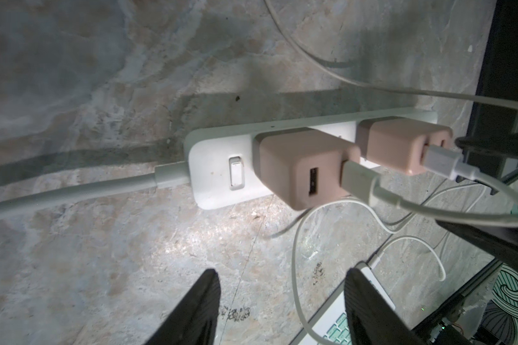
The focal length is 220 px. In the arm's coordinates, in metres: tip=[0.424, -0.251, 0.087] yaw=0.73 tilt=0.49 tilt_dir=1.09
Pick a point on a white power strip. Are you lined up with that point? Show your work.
White power strip: at (225, 182)
Going straight down, the gripper lands at: (235, 200)
Gap right in the image ~ -0.012 m
Gap up in the image ~ 0.028 m
Image right, in the arm's axes = (cos(yaw), sin(yaw)) = (cos(0.73), sin(0.73)) = (0.745, 0.667)
Image up, in the arm's axes = (-sin(yaw), cos(yaw)) = (-0.667, 0.745)
Move = gap right * image right + gap up * image up = -0.012 * (0.745, 0.667) + 0.028 * (-0.667, 0.745) = (-0.028, 0.013) m
Goal = tip + move = (0.424, -0.251) + (-0.028, 0.013) = (0.396, -0.238) m
Distance to move = sqrt((-0.028)**2 + 0.013**2) = 0.031 m
Lined up (within 0.02 m)? 0.031 >= 0.02, so no
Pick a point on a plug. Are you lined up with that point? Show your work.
Plug: at (298, 157)
Going straight down, the gripper lands at: (235, 200)
Gap right in the image ~ 0.011 m
Gap up in the image ~ 0.049 m
Image right, in the arm's axes = (cos(yaw), sin(yaw)) = (cos(0.73), sin(0.73)) = (0.745, 0.667)
Image up, in the arm's axes = (-sin(yaw), cos(yaw)) = (-0.667, 0.745)
Move = gap right * image right + gap up * image up = 0.011 * (0.745, 0.667) + 0.049 * (-0.667, 0.745) = (-0.024, 0.044) m
Goal = tip + move = (0.424, -0.251) + (-0.024, 0.044) = (0.400, -0.207) m
Distance to move = sqrt((-0.024)**2 + 0.044**2) = 0.050 m
Lined up (within 0.02 m)? 0.050 >= 0.02, so no
